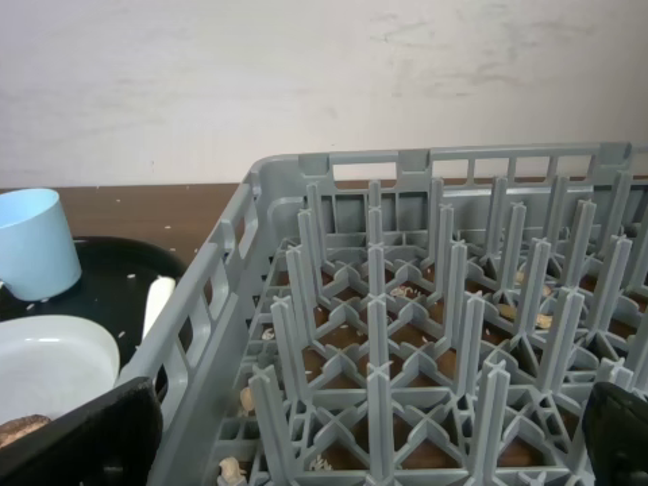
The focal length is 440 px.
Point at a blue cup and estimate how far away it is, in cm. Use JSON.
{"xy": [11, 227], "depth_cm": 35.2}
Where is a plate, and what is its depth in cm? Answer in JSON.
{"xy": [33, 365], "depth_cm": 32.3}
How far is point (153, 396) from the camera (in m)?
0.093
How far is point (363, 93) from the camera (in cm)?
56.9
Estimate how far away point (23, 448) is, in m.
0.063
